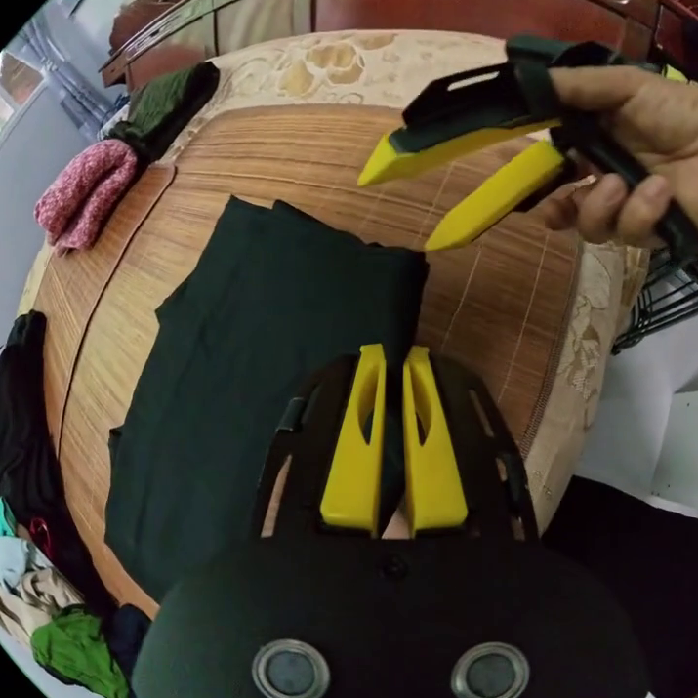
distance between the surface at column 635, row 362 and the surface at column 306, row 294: 42 in
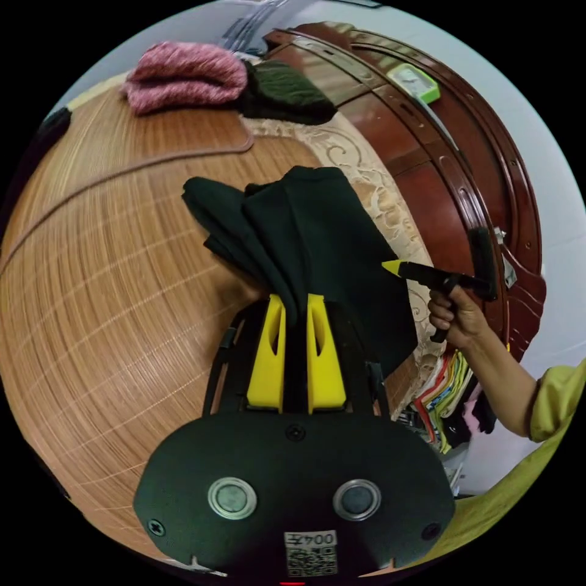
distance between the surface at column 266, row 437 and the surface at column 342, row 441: 1 in
